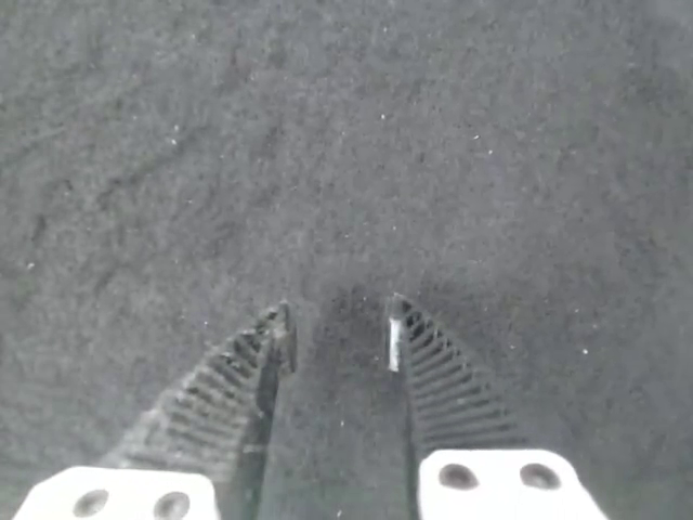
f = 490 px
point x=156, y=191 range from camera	13.6 centimeters
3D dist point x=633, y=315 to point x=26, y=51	18.4 centimeters
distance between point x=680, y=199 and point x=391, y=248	8.4 centimeters
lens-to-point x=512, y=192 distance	13.9 centimeters
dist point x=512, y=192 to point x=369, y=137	4.3 centimeters
